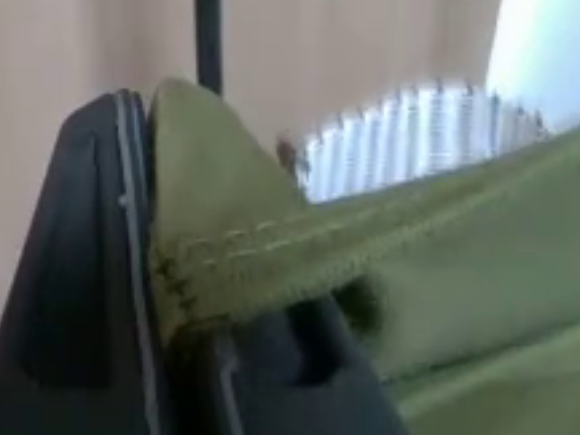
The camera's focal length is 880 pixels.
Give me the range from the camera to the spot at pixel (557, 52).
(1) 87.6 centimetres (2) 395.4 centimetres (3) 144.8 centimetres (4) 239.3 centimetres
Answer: 3
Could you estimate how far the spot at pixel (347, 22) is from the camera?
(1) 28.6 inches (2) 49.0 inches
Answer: 2
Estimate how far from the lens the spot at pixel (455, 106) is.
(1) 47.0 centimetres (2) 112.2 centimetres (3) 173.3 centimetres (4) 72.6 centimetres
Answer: 2
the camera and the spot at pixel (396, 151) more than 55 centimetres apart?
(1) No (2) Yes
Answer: 2
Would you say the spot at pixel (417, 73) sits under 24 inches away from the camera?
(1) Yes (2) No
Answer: 2
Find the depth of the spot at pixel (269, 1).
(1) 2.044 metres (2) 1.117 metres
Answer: 2
